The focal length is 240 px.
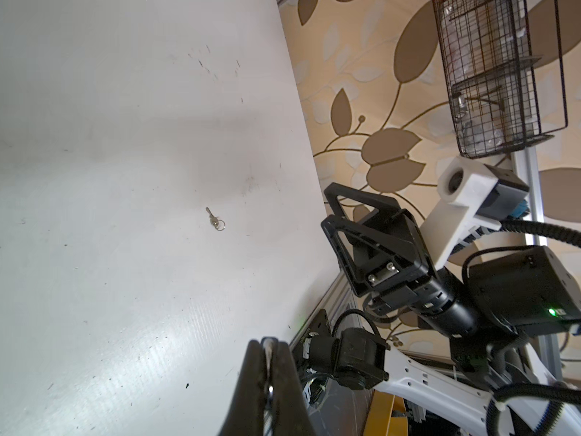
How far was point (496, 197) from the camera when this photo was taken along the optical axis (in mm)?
198

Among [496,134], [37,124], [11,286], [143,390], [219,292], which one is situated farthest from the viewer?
[496,134]

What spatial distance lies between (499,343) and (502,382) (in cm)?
3.7

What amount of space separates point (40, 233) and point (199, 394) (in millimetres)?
248

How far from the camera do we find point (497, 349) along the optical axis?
0.863 ft

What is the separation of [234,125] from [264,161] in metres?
0.088

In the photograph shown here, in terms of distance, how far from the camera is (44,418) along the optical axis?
0.599 feet

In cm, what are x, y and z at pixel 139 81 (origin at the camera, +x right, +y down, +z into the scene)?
(-18.7, -15.8, 28.5)

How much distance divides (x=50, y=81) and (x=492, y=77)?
665 mm

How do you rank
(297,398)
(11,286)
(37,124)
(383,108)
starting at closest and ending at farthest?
(297,398) < (11,286) < (37,124) < (383,108)

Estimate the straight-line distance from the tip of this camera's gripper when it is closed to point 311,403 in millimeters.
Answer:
506

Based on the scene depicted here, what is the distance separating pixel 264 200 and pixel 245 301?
177 millimetres

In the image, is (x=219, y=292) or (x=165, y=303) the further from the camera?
(x=219, y=292)

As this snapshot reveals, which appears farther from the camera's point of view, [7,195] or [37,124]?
[37,124]

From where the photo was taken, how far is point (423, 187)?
0.625 m

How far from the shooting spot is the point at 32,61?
202 mm

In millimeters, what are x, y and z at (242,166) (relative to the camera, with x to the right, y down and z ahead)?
(-87, -85, 420)

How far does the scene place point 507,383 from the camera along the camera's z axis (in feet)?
0.877

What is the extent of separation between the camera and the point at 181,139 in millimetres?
324

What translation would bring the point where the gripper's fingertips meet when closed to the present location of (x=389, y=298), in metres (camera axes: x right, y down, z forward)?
(0.098, 0.018, 0.136)

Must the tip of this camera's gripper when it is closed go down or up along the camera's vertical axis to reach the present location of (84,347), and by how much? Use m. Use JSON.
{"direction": "down", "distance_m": 0.062}

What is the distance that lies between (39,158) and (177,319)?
0.208 metres

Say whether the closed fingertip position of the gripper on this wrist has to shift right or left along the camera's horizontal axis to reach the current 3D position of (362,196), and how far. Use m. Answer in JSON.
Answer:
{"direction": "right", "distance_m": 0.084}

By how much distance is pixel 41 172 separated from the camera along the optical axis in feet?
0.652

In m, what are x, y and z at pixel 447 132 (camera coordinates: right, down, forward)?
(0.348, -0.179, 0.575)

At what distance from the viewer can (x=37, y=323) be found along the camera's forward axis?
18.5cm

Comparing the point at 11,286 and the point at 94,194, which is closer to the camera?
the point at 11,286
